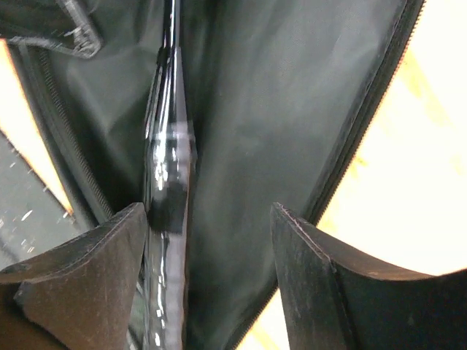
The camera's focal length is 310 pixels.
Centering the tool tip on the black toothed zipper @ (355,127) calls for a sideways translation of eleven centimetres to the right.
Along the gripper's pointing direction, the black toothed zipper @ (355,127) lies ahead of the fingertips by nine centimetres.
